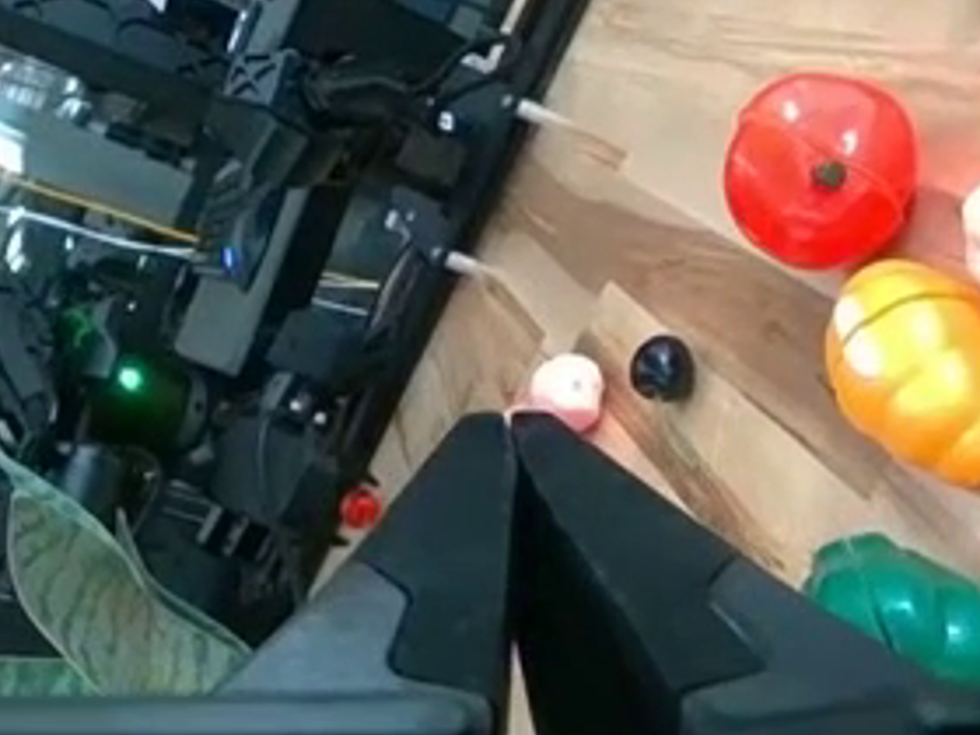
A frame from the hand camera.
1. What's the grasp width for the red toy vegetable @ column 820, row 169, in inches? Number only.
2.1
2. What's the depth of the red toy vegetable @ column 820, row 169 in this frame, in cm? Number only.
33.6
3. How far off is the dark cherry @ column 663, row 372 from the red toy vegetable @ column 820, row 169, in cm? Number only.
11.7
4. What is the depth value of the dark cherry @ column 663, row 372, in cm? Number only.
42.6
